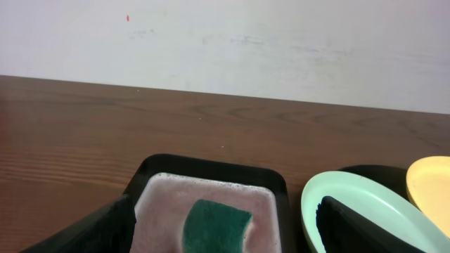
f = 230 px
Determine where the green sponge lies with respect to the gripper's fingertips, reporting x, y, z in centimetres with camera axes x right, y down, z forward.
(-1.0, 6.7, 14.2)

